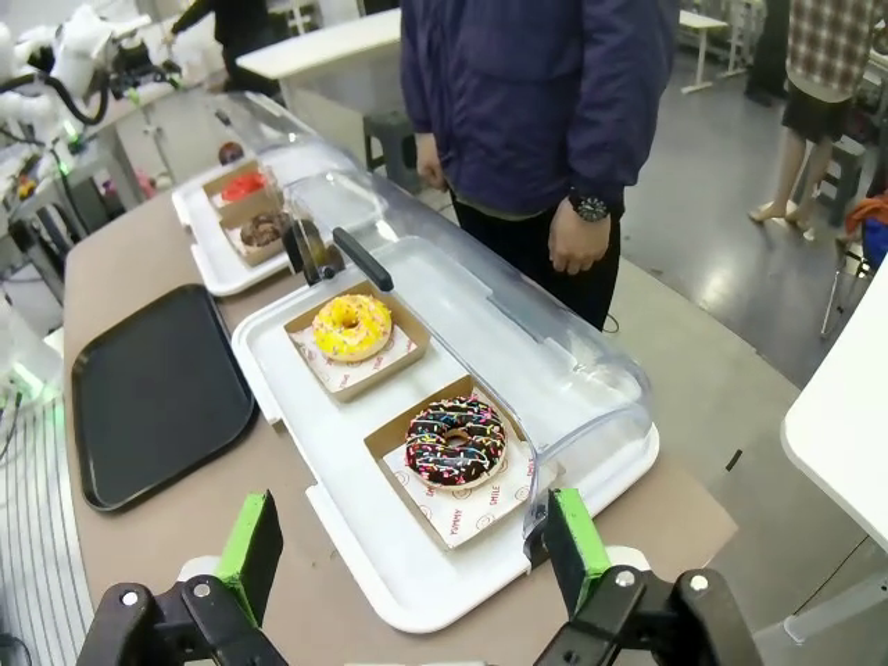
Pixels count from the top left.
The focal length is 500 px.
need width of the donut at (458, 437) The donut at (458, 437) has a width of 3.6 inches.
